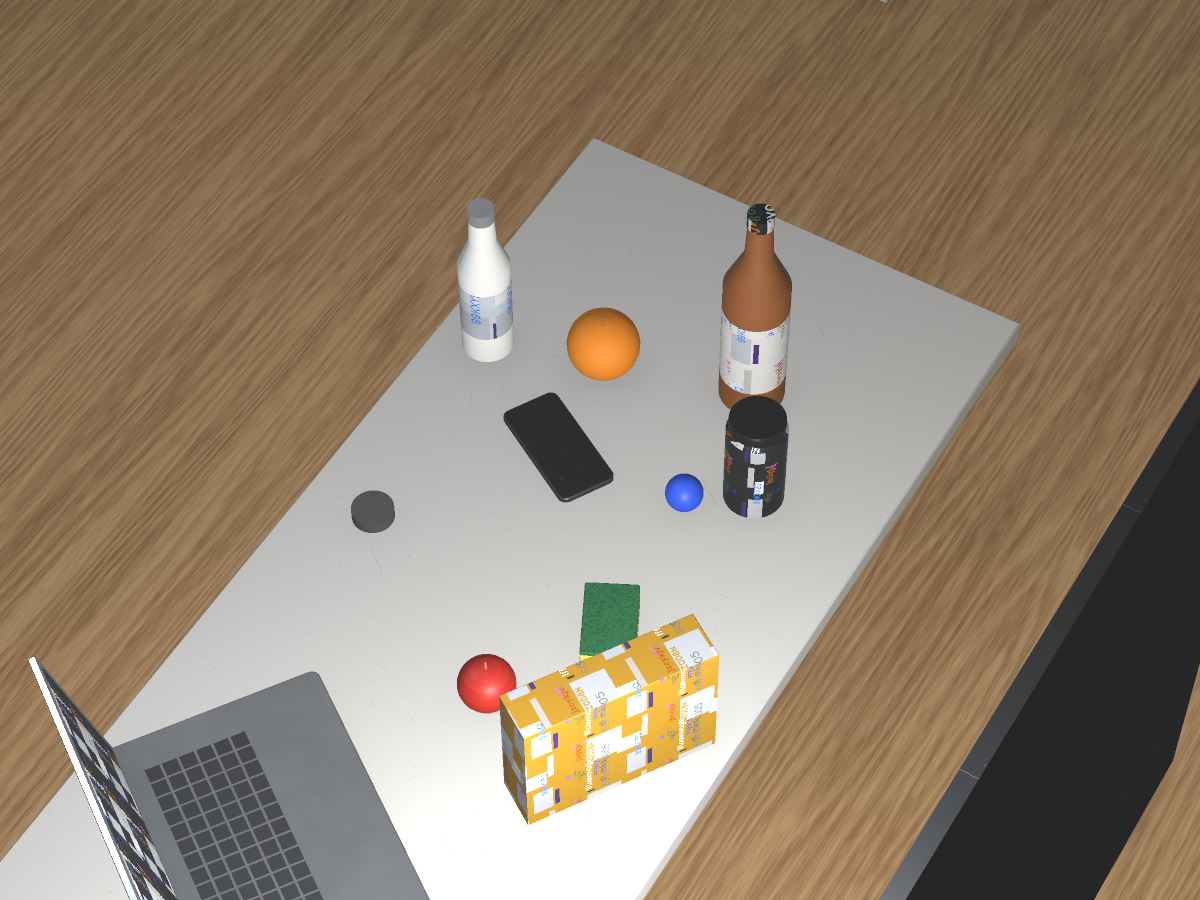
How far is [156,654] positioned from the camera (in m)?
4.111

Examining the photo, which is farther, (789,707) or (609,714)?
(789,707)

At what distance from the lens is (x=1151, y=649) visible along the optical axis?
132.64 inches

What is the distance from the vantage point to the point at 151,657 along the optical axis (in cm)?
410.9

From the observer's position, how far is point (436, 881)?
120.90 inches

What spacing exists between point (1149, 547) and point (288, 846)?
36.36 inches

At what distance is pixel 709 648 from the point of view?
9.970ft

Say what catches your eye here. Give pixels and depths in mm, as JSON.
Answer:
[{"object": "sponge", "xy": [608, 617], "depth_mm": 3219}, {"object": "cap", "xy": [373, 511], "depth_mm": 3336}]

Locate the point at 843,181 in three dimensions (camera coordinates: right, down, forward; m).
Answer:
(0.373, -0.411, 4.631)

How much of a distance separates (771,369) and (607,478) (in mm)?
220

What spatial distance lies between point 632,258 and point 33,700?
1095 mm

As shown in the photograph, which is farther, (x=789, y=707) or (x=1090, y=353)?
(x=1090, y=353)

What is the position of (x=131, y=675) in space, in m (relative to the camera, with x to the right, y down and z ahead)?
(-0.634, 0.305, 4.091)

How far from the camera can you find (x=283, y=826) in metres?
3.096

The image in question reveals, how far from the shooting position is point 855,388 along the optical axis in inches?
136.06

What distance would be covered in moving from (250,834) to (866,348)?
0.929m

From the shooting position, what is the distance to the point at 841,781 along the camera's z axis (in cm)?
398.4

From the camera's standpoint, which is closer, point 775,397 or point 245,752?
point 245,752
